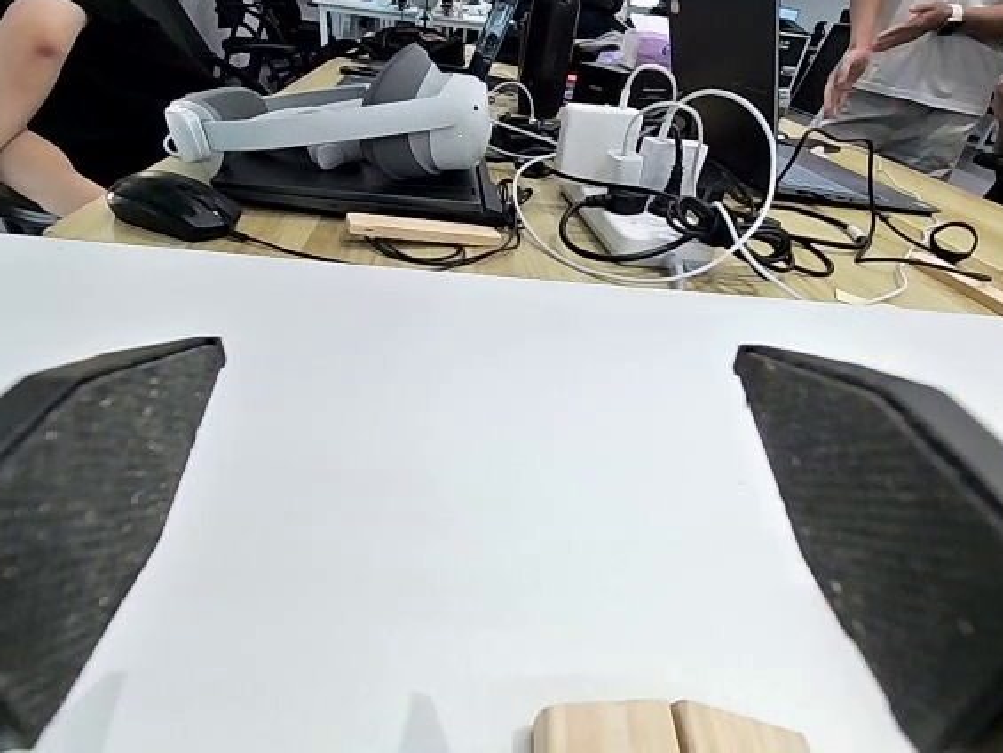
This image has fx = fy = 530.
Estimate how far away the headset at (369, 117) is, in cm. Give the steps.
Real size ≈ 29.7 cm
Edges: (169, 150), (487, 99)
Apparent size = √((487 - 169)² + (150 - 99)²) = 322 px
Depth = focal length × real size / apparent size = 530 × 29.7 / 322 = 48.9 cm
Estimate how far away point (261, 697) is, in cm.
16.3
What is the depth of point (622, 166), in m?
0.520
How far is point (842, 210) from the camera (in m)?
0.705
